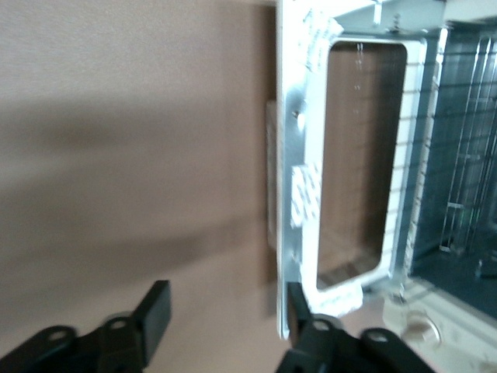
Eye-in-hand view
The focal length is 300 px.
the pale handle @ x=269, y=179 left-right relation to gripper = right
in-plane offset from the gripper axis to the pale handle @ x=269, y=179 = right by 1.0 in, up by 1.8 in
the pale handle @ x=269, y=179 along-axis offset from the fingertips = 4.7 in
